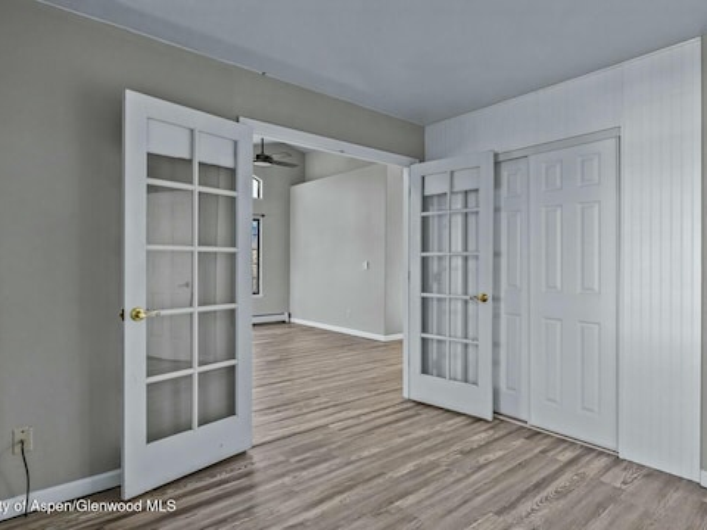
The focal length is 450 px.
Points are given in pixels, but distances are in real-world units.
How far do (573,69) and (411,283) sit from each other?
7.11ft

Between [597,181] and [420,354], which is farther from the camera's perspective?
[420,354]

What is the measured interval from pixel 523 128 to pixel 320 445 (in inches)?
111

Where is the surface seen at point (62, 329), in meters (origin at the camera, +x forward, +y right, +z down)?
(2.48, -1.53, 0.34)

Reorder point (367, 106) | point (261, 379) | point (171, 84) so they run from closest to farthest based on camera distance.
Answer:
1. point (171, 84)
2. point (367, 106)
3. point (261, 379)

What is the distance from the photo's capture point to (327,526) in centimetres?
218

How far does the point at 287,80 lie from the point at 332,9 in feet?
3.32

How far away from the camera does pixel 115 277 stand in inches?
104

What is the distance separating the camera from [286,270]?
957 cm

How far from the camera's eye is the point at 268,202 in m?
9.36

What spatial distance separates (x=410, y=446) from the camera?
122 inches

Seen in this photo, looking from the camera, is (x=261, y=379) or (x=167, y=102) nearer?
(x=167, y=102)

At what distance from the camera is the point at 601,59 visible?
2.85 m

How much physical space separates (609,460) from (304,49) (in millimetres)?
3260

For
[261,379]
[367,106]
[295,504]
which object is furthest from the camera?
[261,379]

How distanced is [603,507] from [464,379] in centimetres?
162

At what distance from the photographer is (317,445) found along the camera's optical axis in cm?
316

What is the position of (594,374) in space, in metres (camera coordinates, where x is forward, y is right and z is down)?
(3.09, 1.68, 0.77)

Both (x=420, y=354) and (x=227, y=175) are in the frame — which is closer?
(x=227, y=175)

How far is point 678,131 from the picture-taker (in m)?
2.61

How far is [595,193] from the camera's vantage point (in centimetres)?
307

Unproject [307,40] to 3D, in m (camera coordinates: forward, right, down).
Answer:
(2.74, -0.27, -1.35)

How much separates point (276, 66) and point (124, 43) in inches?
35.8
